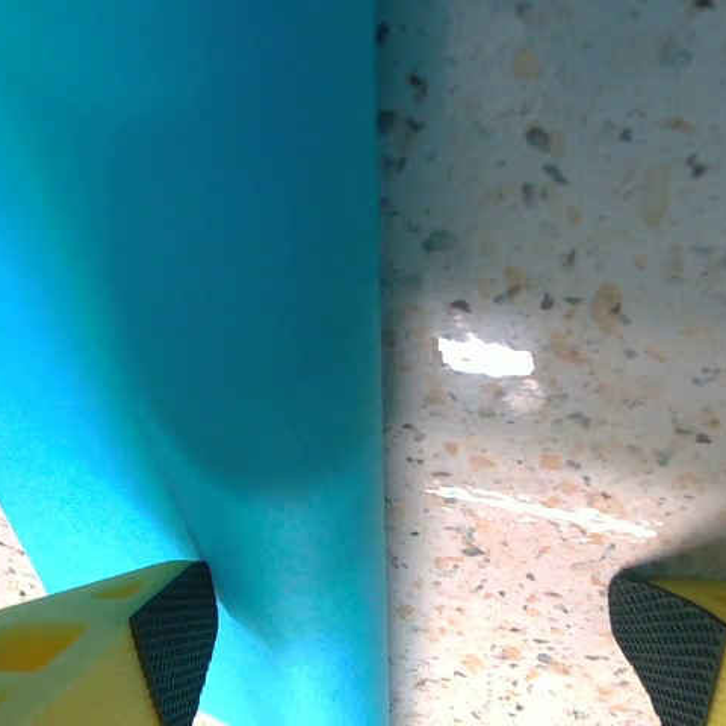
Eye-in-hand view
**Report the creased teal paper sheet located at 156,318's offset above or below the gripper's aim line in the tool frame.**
Target offset 45 millimetres up.

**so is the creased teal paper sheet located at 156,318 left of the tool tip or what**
Yes.

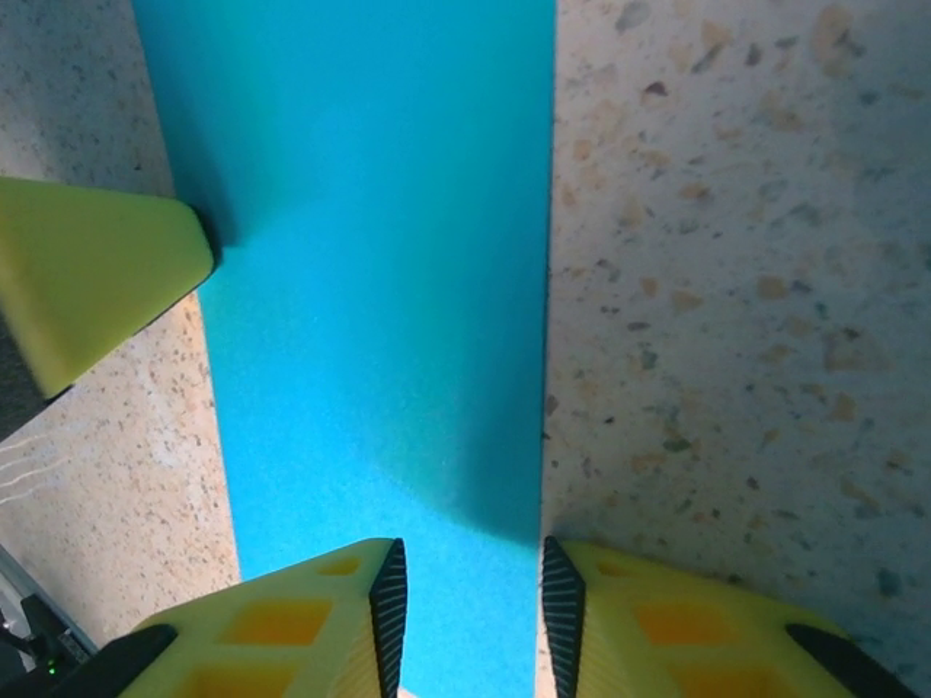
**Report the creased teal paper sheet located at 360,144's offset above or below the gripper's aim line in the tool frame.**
Target offset 62 millimetres up.

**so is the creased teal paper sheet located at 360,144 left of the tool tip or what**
Yes.

